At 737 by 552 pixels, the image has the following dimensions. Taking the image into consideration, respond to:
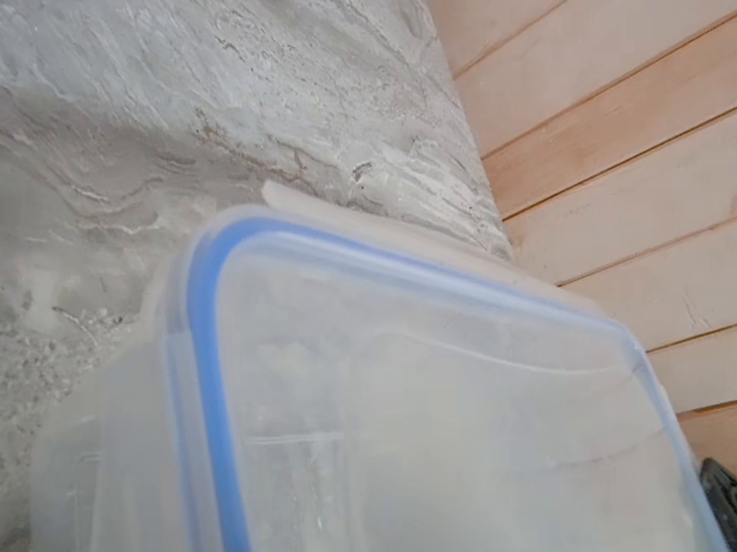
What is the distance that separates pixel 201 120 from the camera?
215mm

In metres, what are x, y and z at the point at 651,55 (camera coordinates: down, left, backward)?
(-0.146, -0.201, -0.452)

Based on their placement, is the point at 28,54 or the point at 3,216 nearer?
the point at 3,216

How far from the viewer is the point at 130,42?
20.0cm

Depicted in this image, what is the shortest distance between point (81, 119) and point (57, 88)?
1.0cm

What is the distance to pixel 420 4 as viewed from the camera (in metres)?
0.451

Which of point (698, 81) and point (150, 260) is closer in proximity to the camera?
point (150, 260)

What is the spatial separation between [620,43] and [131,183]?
1.330ft

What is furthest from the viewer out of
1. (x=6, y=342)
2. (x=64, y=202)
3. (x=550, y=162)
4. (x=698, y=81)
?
(x=550, y=162)

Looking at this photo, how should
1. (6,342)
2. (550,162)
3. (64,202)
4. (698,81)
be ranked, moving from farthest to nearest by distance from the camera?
(550,162) > (698,81) > (64,202) > (6,342)

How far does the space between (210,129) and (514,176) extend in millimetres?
341

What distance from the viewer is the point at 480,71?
0.511 m

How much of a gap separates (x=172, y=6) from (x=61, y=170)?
0.095 m

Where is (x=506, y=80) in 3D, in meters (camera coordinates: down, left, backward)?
(-0.148, -0.110, -0.502)

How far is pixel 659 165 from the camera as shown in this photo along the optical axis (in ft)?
1.493

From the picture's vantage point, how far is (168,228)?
0.604 feet

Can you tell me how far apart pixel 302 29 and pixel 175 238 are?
15.7cm

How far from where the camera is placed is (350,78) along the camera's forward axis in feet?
1.060

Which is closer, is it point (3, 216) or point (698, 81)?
point (3, 216)

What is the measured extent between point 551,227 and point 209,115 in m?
0.348

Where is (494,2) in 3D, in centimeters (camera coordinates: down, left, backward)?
(-20.6, -9.8, -50.1)

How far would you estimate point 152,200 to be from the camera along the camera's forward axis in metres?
0.183

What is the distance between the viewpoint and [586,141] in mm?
477
